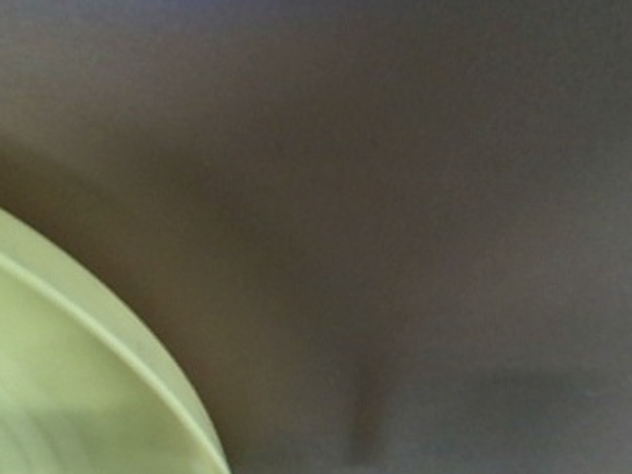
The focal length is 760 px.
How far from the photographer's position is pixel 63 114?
0.355 ft

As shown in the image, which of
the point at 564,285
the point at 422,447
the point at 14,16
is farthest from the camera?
the point at 422,447

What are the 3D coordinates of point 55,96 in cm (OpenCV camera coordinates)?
(-3.7, -2.0, 10.7)

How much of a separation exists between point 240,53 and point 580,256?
62mm

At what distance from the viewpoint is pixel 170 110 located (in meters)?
0.11

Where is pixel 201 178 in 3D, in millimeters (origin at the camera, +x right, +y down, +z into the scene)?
(-17, -9, 114)

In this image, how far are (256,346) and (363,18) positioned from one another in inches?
2.35

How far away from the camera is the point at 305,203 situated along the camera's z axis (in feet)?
0.38

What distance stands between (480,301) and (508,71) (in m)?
0.04

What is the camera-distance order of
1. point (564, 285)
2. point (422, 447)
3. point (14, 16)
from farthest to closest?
point (422, 447)
point (564, 285)
point (14, 16)

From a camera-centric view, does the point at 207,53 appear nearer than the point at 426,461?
Yes

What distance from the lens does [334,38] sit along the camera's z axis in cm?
10.2

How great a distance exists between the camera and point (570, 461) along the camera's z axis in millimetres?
149

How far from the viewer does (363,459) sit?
15.0 centimetres

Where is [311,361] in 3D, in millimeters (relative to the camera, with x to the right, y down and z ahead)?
(-1, 23, 135)

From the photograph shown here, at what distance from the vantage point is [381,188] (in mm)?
115

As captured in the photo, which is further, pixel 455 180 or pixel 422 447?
pixel 422 447

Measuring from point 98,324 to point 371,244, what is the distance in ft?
0.14

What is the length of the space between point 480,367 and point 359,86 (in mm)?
58

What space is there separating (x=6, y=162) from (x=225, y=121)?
34 millimetres

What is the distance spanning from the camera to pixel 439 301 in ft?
0.42

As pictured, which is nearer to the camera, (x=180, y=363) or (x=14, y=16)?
(x=14, y=16)

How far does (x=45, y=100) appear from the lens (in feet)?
0.35
